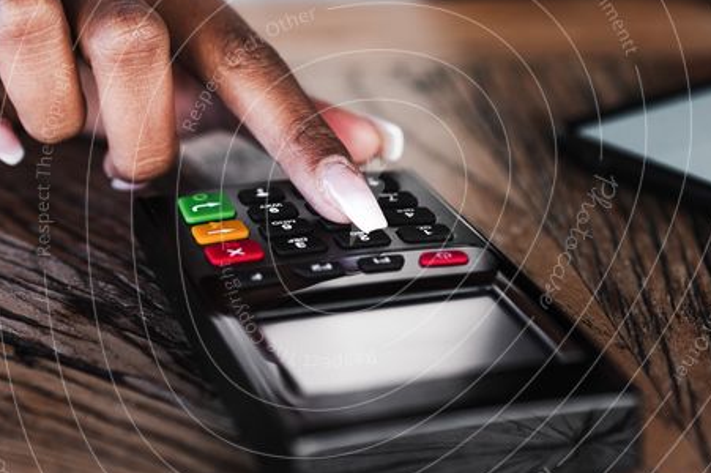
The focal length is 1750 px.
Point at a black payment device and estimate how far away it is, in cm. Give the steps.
Location: (382, 352)
Opposite edges: (136, 224), (628, 465)
Apparent span = √((628 − 136)² + (465 − 224)²) = 548 px
Real span ≈ 10.3 cm
Depth = focal length × real span ÷ apparent span = 1750 × 10.3 ÷ 548 = 32.9 cm
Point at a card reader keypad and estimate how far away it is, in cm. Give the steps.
Location: (312, 238)
Opposite edges: (186, 229), (480, 242)
Apparent span = √((480 − 186)² + (242 − 229)²) = 294 px
Real span ≈ 6.1 cm
Depth = focal length × real span ÷ apparent span = 1750 × 6.1 ÷ 294 = 36.3 cm
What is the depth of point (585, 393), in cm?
31.9
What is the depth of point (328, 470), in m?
0.31
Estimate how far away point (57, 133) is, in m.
0.40
